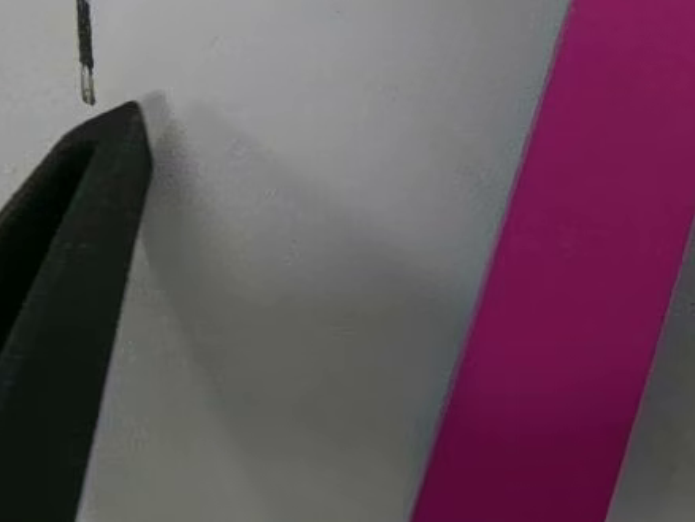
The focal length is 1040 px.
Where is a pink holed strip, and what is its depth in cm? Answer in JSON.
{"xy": [589, 249], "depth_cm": 11.3}
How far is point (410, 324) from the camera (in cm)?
12.5
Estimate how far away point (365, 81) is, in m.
0.129
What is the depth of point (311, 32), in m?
0.129
